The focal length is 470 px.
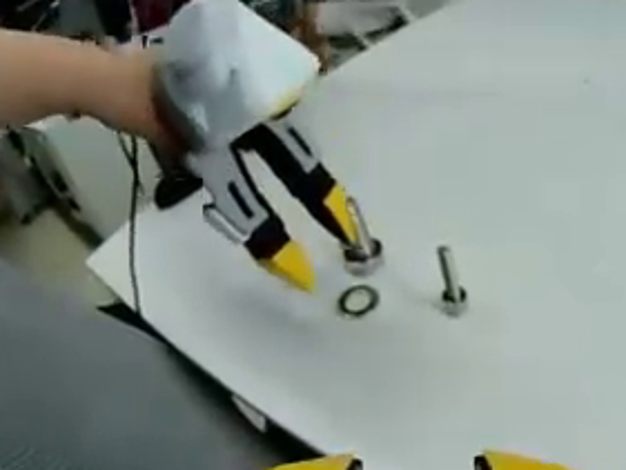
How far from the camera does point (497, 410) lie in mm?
268

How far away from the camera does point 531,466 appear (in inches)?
3.52

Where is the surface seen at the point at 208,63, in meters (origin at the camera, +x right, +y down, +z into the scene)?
(-0.052, -0.081, 0.213)

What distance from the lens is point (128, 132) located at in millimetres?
285

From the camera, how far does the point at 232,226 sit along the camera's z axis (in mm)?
299

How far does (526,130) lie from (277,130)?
13.39 inches

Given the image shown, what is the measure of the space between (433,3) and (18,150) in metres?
3.807

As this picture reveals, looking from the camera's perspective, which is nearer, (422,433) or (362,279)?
(422,433)

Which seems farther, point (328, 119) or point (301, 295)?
point (328, 119)

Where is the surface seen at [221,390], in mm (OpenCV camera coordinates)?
(-85, 138, 404)

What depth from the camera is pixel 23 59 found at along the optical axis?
24.6cm

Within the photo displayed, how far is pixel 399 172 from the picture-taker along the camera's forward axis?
20.74 inches

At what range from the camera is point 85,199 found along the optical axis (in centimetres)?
228.8

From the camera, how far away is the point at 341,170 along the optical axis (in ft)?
1.879

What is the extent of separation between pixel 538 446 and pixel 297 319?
0.729 ft

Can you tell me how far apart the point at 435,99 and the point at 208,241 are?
38.0cm

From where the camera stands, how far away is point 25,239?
135.65 inches

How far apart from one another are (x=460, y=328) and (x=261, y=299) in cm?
18.7

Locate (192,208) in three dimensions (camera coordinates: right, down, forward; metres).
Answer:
(-0.167, -0.037, 0.636)

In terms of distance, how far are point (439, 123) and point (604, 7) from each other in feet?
2.164

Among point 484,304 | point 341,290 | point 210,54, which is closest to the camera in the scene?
point 210,54

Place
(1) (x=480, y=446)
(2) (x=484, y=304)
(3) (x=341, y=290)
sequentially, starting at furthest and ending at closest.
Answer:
(3) (x=341, y=290) > (2) (x=484, y=304) > (1) (x=480, y=446)

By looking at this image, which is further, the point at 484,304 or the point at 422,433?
the point at 484,304
